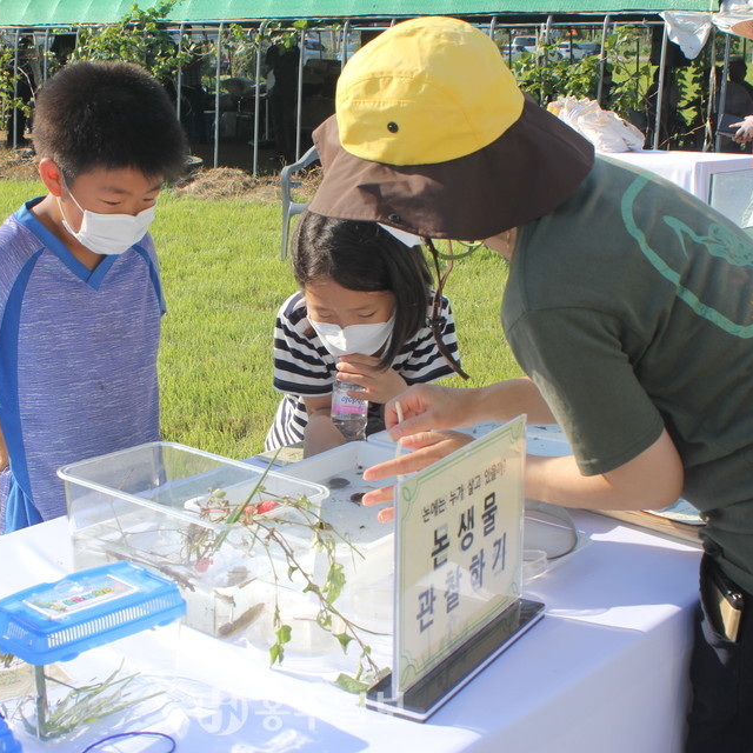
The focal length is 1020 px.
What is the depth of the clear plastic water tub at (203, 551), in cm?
132.0
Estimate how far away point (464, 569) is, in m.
1.21
